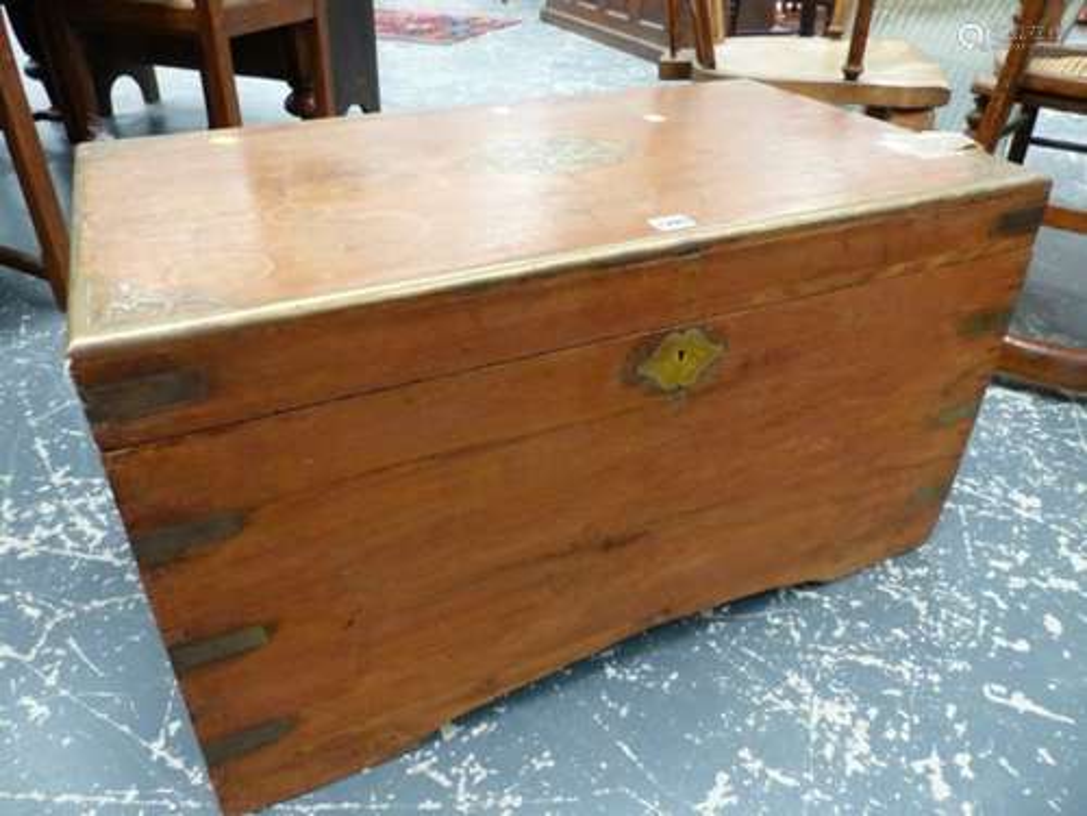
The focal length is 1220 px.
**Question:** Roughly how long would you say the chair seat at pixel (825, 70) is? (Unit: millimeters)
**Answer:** 399 mm

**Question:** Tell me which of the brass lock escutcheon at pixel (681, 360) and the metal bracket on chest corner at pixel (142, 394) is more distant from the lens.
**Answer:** The brass lock escutcheon

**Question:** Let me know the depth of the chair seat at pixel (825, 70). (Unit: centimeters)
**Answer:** 192.5 cm

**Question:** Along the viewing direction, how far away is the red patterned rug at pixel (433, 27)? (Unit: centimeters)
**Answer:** 481.9 cm

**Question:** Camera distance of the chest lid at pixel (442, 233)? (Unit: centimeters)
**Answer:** 106.6 cm

